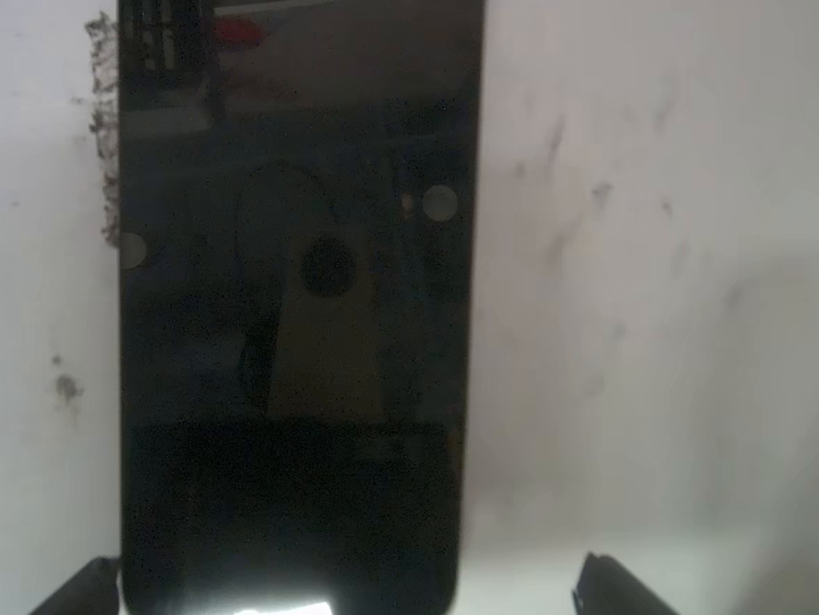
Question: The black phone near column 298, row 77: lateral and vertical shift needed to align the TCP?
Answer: left: 1.2 cm, up: 8.5 cm

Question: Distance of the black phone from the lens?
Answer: 9.5 cm

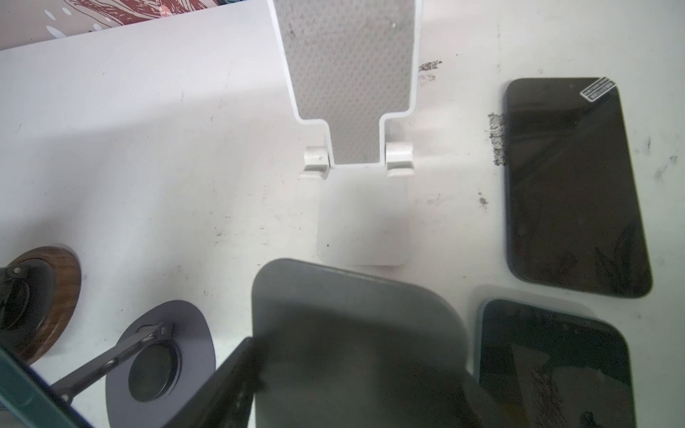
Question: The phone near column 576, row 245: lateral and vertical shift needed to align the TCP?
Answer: right: 14.6 cm, up: 0.3 cm

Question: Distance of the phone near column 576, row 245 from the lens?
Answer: 14.9 cm

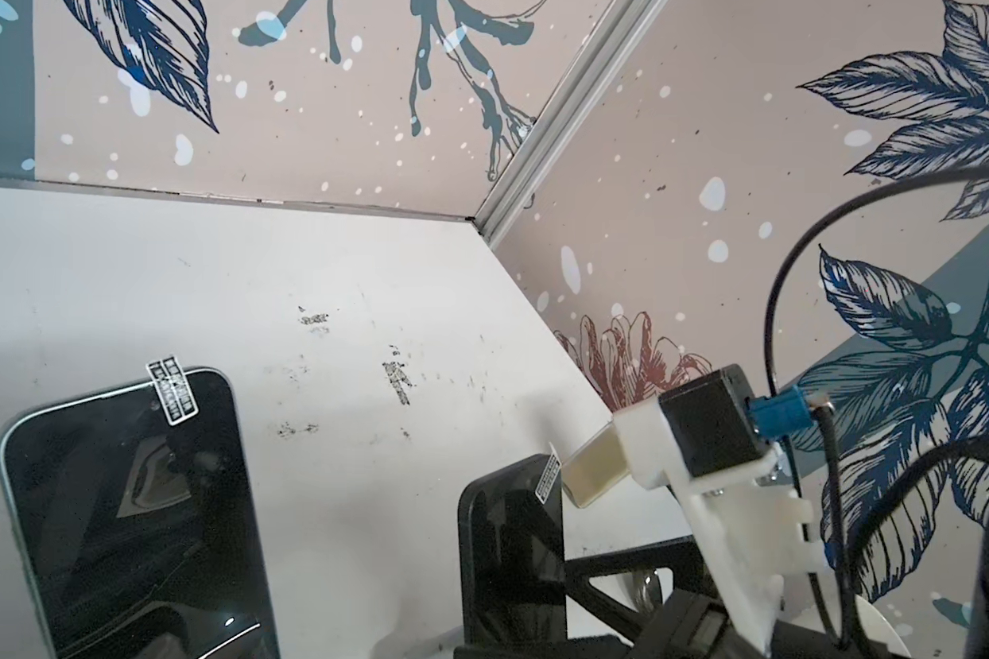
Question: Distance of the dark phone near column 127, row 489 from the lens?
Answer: 17.5 cm

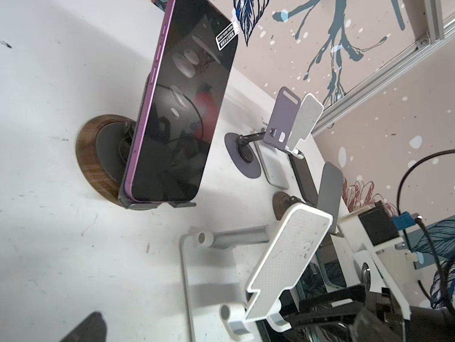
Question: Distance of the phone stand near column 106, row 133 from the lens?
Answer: 22.6 cm

